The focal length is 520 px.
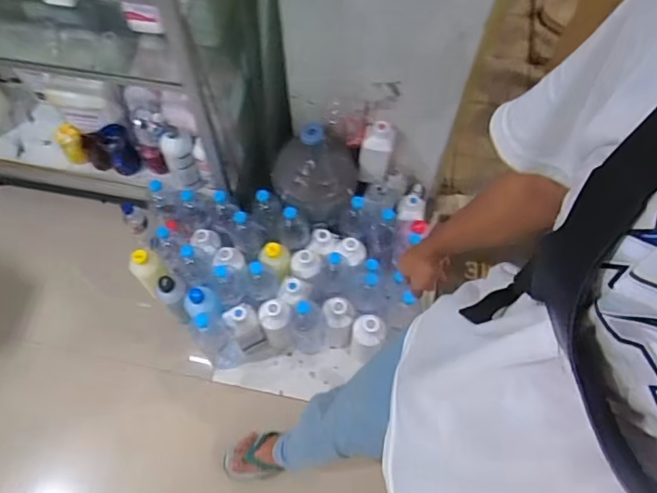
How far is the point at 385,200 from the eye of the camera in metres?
1.467

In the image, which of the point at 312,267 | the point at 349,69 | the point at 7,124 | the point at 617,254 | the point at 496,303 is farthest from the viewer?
the point at 7,124

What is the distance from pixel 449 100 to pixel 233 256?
70.8cm

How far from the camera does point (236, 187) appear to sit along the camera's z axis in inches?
60.02

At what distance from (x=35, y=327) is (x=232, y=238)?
0.649 meters

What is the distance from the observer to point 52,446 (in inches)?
54.80

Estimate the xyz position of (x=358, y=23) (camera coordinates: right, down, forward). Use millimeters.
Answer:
(66, -489, 1137)

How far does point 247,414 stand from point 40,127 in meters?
1.136

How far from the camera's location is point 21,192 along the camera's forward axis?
1.917 m

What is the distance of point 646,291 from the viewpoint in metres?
0.236

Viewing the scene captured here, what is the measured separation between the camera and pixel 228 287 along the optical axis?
1.376 metres

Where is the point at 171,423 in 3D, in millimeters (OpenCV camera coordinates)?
(-457, 512, 1486)

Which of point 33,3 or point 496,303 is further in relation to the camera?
point 33,3

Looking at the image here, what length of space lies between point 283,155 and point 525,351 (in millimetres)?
1176

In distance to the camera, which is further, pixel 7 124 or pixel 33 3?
pixel 7 124

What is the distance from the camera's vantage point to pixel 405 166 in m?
1.534

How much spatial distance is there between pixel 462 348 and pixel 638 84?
0.230 m

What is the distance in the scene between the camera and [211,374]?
149.4 cm

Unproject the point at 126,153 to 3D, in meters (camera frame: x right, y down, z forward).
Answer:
(-0.602, -0.278, 1.518)

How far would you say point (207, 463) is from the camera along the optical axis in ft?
4.842

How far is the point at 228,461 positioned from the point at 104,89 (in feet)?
3.436

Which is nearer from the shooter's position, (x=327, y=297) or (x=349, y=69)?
(x=349, y=69)

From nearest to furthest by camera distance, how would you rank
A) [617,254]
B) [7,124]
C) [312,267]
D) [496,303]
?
[617,254]
[496,303]
[312,267]
[7,124]
